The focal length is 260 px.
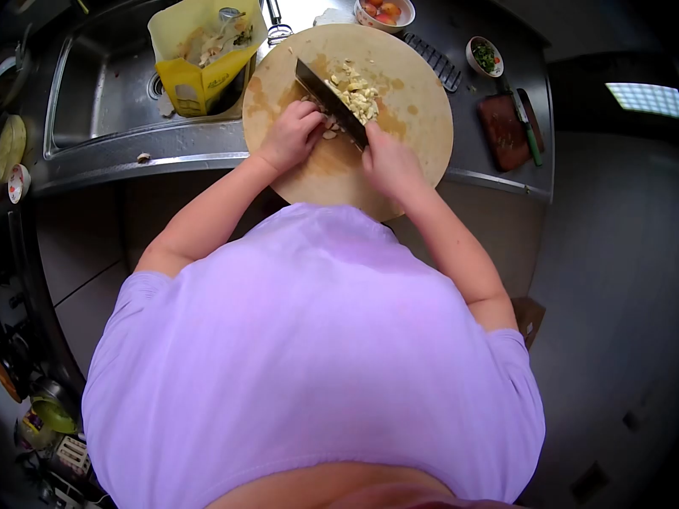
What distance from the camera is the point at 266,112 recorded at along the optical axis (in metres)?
0.382

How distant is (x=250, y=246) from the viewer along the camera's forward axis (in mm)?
213

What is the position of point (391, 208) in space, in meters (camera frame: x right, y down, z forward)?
(0.095, -0.083, 0.467)

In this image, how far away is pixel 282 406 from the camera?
0.442ft

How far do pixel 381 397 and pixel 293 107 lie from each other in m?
0.379

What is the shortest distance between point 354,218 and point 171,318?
28.9 centimetres

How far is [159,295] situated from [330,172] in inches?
13.10

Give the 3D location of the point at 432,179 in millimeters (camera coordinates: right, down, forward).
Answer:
(182, -145, 472)

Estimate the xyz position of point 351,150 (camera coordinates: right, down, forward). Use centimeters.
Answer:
(2.3, -17.8, 42.4)

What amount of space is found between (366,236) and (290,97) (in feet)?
0.882

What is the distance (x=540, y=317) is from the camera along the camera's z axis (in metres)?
1.550

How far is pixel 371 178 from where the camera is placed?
348mm

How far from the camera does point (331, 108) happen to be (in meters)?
0.395

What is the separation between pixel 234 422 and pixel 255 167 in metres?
0.317

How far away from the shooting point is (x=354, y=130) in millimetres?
416

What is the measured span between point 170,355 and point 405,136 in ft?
1.557

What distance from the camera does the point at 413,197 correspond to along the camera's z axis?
32.0cm

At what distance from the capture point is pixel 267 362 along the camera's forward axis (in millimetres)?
151
